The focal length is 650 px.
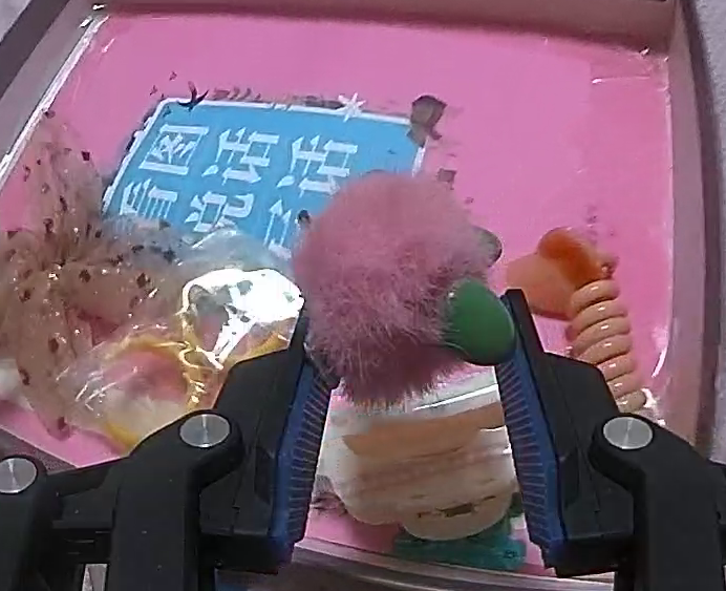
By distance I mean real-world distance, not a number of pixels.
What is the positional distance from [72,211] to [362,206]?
15.4 centimetres

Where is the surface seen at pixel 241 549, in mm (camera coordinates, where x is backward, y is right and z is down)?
(-71, -14, 30)

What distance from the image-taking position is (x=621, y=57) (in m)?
0.239

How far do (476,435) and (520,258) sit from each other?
0.058 metres

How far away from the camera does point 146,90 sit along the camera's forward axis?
0.903ft

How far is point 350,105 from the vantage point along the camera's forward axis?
24.9cm

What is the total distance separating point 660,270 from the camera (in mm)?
200

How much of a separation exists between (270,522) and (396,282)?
45mm

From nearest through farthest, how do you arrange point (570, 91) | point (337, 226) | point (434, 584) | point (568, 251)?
point (337, 226)
point (434, 584)
point (568, 251)
point (570, 91)

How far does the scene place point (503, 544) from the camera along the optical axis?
17.7cm

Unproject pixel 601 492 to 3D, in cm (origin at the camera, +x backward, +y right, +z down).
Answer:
(-7.2, 2.8, 2.5)

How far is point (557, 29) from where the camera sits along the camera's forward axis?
247mm

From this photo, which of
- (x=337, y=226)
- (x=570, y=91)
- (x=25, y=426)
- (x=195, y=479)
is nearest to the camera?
(x=195, y=479)

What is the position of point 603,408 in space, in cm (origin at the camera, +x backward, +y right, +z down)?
(-8.5, 3.3, 1.7)

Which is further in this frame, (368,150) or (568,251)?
(368,150)

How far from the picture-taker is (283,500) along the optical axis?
0.076 metres

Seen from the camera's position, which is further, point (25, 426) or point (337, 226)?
point (25, 426)

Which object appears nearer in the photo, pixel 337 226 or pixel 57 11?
pixel 337 226

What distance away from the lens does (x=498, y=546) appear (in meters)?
0.177

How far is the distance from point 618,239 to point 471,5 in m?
0.121

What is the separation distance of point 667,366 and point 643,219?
2.17 inches

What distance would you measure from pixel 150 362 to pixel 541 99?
174 millimetres

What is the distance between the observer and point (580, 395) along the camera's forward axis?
87mm
